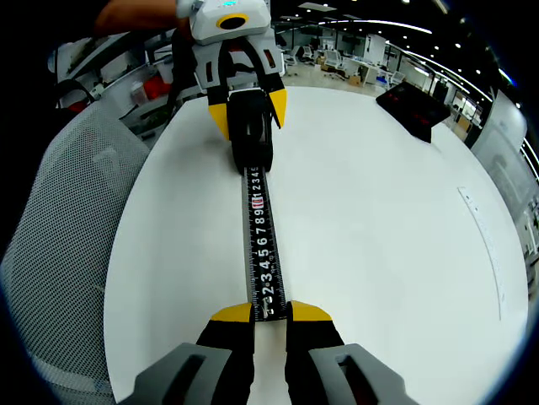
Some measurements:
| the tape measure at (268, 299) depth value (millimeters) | 117 |
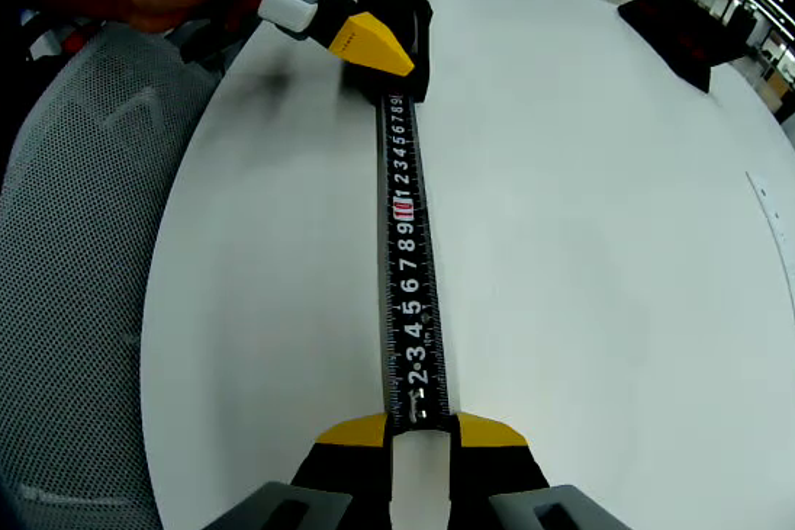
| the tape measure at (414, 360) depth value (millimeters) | 116 |
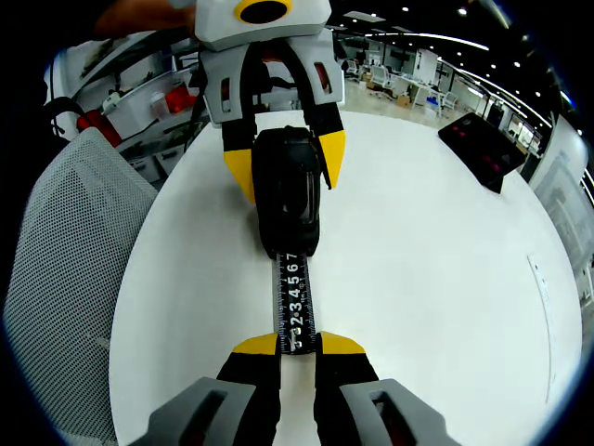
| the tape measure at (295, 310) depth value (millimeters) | 126 |
